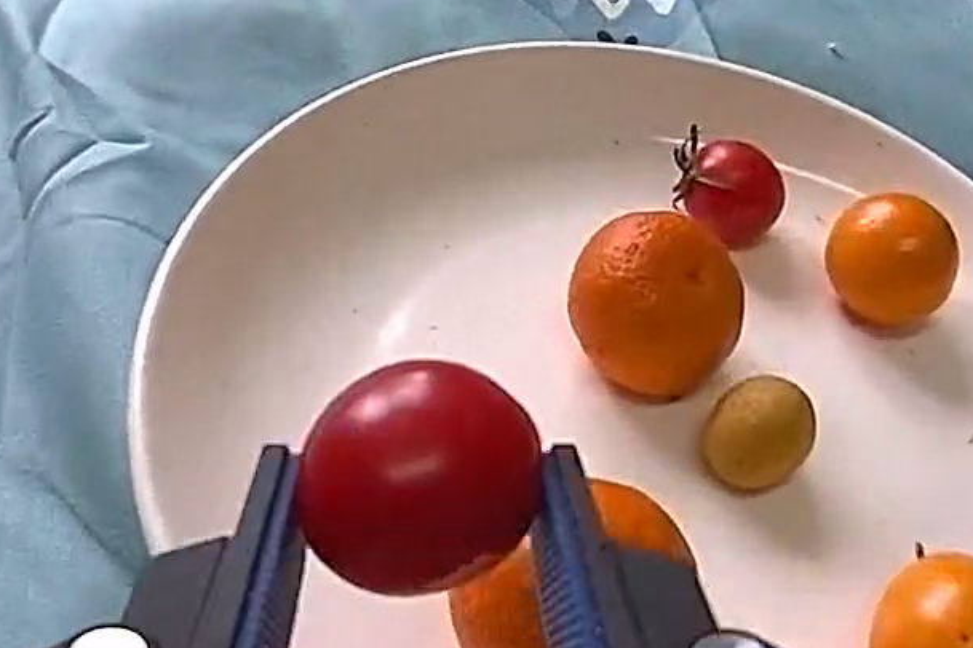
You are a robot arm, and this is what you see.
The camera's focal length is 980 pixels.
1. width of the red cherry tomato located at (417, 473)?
Around 1.1 inches.
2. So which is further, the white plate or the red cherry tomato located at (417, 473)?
The white plate.
